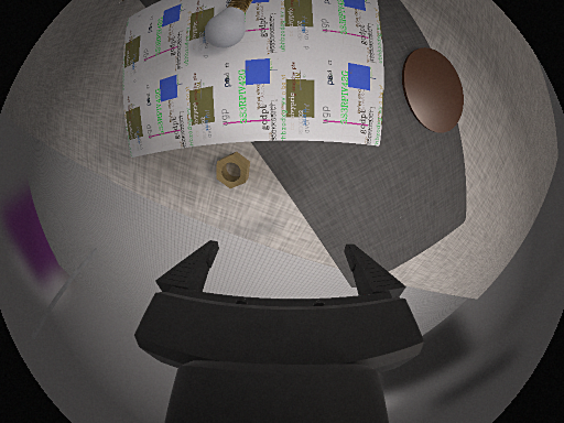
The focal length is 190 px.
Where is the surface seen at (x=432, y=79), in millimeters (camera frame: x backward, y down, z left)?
(-100, -122, -139)

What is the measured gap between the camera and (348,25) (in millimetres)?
79

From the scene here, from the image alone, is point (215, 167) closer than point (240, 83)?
No

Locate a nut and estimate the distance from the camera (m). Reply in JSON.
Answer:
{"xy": [227, 176], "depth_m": 0.153}

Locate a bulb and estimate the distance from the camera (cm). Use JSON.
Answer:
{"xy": [228, 24], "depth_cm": 6.6}

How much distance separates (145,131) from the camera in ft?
0.39

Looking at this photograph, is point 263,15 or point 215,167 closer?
point 263,15

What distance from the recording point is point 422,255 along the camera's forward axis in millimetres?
207

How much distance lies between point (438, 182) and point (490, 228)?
8.87 inches

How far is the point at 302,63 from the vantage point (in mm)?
99

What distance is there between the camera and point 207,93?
0.357ft

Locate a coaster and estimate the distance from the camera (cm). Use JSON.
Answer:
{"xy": [432, 89], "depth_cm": 10.5}

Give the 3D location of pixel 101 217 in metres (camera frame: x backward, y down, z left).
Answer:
(-1.269, 0.062, 1.853)

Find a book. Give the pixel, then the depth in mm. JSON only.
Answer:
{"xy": [253, 79], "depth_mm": 105}

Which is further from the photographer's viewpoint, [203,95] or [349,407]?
[203,95]

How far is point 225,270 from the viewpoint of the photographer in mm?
1482

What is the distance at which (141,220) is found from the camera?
4.140 feet

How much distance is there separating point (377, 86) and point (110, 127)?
26.3 centimetres

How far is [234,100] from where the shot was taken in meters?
0.11

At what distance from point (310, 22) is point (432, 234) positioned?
264 millimetres

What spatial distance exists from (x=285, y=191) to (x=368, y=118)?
0.307ft
